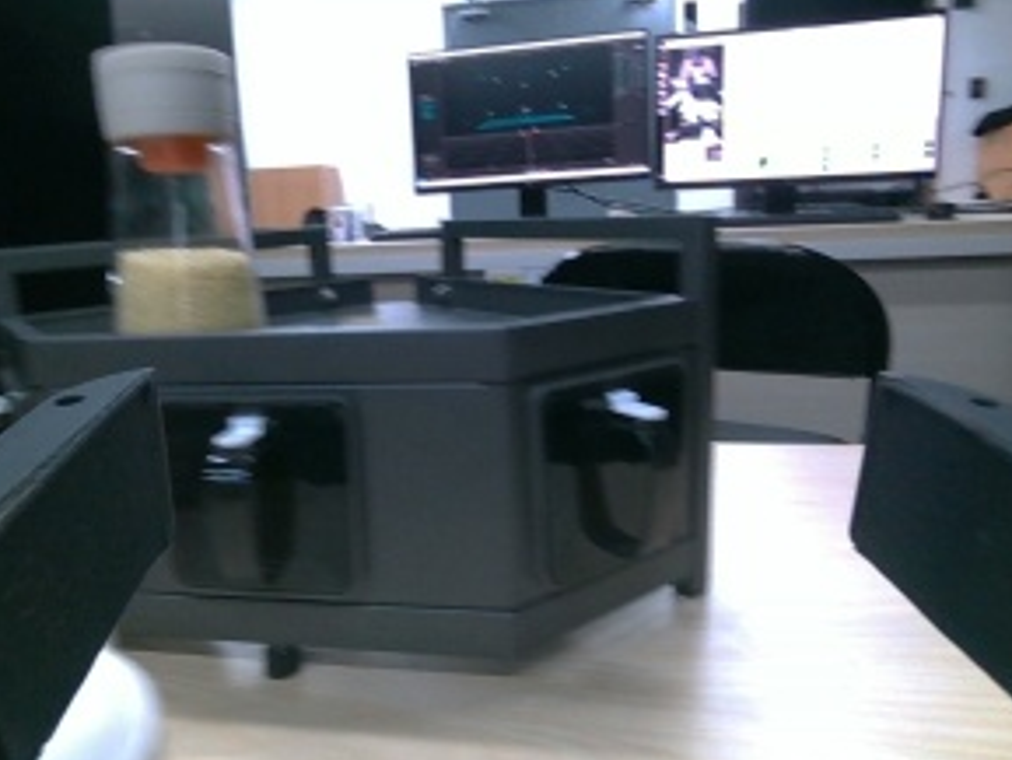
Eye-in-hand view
Looking at the picture, what's the actual width of the white lid at (166, 82)?
5.7 cm, roughly.
Compute the depth of the white lid at (166, 82) in camera coordinates.
About 31.9 cm.
